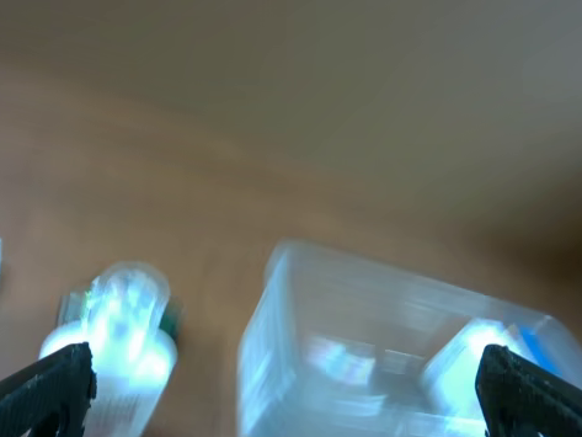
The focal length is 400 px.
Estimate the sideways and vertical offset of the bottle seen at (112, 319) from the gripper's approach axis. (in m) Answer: 0.074 m left, 0.039 m down
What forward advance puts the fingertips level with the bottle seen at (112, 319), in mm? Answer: 63 mm
